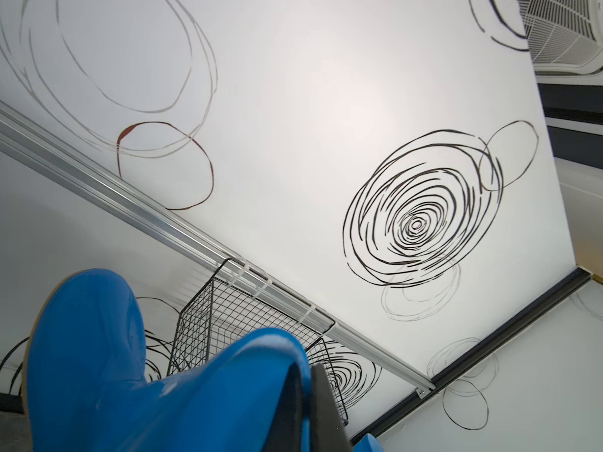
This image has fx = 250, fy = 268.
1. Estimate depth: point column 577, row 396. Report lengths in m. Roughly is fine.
About 0.58 m.
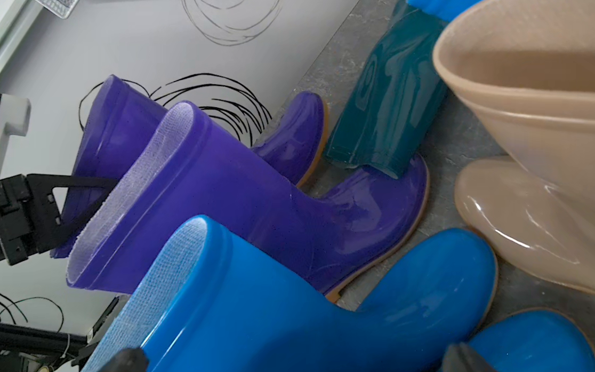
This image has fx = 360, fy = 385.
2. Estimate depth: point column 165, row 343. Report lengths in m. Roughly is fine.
About 0.18 m.
